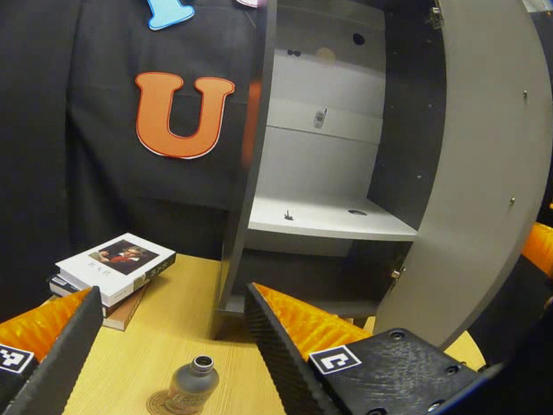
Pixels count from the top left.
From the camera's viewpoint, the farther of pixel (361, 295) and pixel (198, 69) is pixel (198, 69).
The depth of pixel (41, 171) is 63.2 centimetres.
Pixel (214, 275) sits 79.8 centimetres from the camera.
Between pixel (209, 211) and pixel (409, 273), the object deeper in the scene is pixel (209, 211).
